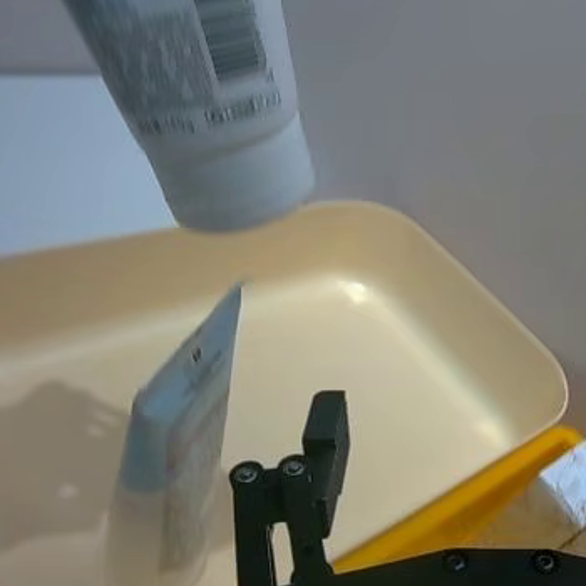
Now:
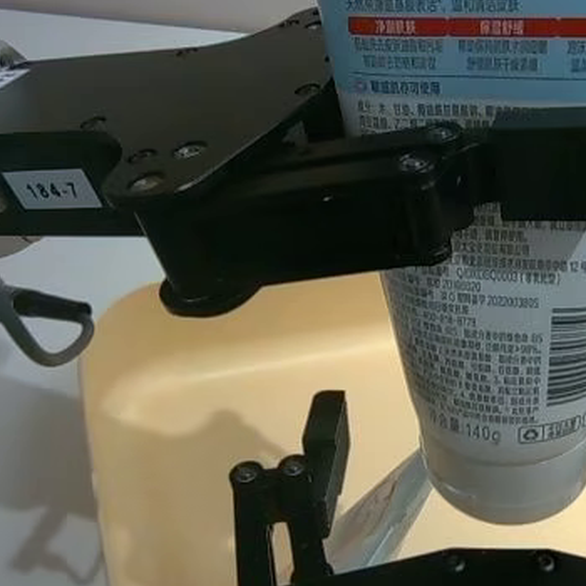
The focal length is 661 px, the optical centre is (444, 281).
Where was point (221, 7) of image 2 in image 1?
[12, 54]
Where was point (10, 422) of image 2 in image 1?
out of view
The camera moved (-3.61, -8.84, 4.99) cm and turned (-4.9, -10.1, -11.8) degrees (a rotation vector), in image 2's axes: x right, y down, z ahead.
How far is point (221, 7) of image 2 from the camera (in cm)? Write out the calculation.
Same point in image 1: (12, 54)
Lens distortion: too large to triangulate
Estimated depth ~ 63.5 cm
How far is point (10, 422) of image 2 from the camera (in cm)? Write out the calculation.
Same point in image 1: out of view, so can't triangulate
Estimated depth ~ 30.8 cm
